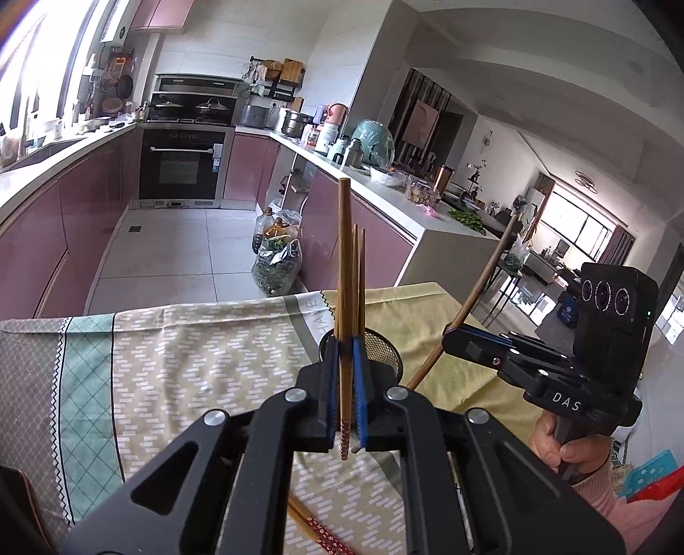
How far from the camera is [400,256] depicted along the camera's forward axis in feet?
2.831

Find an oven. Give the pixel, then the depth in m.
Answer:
(182,165), 1.804 m

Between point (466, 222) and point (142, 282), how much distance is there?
1752mm

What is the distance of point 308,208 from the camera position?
1.465 m

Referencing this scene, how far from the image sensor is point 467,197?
95.88 inches

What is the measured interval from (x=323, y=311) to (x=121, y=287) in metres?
1.423

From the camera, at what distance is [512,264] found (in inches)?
83.14

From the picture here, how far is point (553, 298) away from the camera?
354.3cm

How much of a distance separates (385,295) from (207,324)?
35.3 centimetres

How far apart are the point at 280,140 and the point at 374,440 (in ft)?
6.834

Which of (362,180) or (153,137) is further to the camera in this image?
(153,137)

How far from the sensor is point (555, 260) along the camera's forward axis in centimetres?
418.4

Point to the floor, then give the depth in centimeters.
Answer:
(231, 258), 170.3 centimeters

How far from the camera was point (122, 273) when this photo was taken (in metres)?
1.186

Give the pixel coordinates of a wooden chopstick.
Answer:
(344, 273)

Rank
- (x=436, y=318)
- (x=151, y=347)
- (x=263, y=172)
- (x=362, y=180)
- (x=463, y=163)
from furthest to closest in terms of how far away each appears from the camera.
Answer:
(x=463, y=163) → (x=263, y=172) → (x=362, y=180) → (x=436, y=318) → (x=151, y=347)

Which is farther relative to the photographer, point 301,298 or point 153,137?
point 153,137

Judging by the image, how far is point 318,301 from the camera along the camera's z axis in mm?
444

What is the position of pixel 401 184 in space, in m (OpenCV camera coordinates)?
(0.265, -0.421, 1.147)

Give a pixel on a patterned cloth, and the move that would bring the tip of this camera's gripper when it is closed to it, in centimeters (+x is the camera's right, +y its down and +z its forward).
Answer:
(193,363), offset (-18.6, 7.4, 14.3)

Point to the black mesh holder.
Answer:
(385,346)

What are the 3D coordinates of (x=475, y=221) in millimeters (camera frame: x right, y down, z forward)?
(589, -243, 1061)
